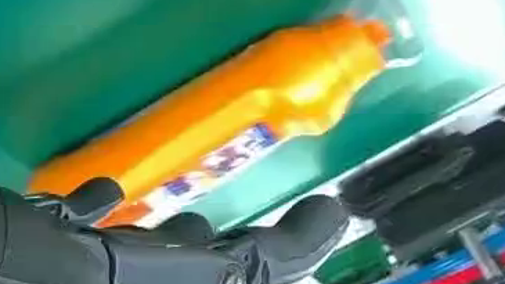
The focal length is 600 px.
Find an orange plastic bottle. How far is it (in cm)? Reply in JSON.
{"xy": [276, 93], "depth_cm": 38.6}
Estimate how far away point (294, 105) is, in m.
0.389
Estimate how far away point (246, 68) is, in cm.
39.3
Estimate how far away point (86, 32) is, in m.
0.346
